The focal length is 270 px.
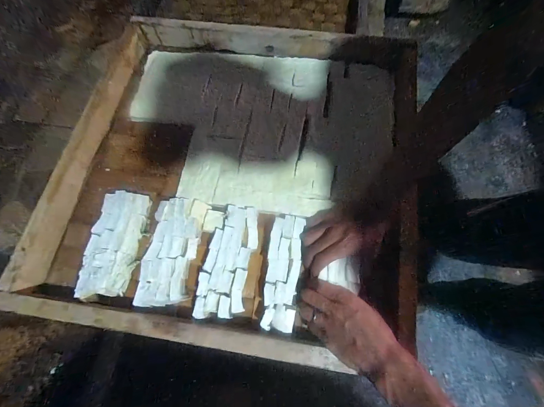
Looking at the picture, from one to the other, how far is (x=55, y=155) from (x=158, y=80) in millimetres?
367

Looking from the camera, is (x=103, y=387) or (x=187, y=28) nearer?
(x=103, y=387)

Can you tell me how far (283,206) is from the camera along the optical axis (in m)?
0.46

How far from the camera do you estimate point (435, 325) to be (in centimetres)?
96.7

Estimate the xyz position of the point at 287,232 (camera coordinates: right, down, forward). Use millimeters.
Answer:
(26, 47, 427)

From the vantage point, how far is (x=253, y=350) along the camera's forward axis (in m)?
0.35

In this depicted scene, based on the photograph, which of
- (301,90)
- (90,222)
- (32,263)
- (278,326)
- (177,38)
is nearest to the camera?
(278,326)

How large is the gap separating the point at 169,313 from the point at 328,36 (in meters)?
0.59

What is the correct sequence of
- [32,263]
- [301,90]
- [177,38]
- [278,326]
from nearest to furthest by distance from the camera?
[278,326]
[32,263]
[301,90]
[177,38]

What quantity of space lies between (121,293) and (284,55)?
0.56 metres

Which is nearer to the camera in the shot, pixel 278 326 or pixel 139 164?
pixel 278 326

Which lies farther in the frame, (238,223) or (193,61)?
(193,61)

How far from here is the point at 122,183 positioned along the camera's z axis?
0.51m

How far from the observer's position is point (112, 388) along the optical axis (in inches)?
18.27

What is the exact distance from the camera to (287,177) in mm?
469

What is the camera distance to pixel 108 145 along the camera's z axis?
547 mm

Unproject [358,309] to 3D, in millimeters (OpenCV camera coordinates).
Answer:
(114, 139, 341)

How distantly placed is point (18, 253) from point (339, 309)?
19.35 inches

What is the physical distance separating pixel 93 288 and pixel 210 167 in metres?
0.27

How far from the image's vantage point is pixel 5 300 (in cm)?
39.4

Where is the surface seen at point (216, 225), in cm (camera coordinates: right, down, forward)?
(-9.3, 3.8, 45.1)

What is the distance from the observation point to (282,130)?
0.51m

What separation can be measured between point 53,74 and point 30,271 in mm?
573
